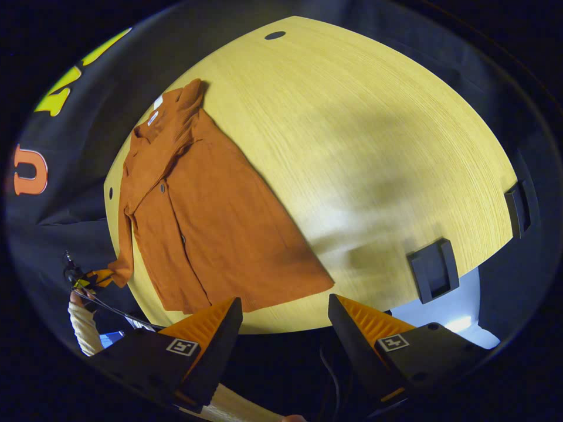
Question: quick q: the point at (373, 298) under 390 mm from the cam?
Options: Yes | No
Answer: Yes

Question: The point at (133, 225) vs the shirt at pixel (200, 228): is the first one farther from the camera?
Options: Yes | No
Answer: Yes

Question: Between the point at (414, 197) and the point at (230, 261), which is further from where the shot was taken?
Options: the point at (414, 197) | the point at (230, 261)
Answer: the point at (230, 261)

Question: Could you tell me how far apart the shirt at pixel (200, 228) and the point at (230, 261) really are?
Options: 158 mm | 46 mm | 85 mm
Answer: 85 mm

